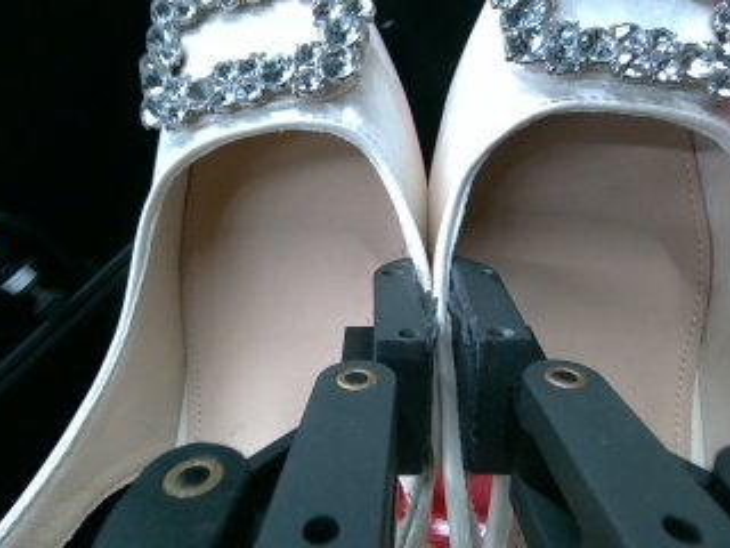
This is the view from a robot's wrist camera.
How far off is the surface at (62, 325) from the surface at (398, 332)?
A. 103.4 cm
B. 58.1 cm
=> A.
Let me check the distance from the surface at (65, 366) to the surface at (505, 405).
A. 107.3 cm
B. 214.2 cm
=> A.
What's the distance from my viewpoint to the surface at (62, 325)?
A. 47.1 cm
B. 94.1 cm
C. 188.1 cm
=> B.
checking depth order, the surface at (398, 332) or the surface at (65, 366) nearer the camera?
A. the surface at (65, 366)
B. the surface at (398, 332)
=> B.
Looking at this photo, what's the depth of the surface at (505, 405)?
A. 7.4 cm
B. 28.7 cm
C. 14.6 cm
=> A.
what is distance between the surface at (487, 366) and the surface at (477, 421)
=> 0.9 cm.
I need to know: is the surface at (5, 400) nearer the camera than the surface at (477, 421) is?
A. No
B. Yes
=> A.
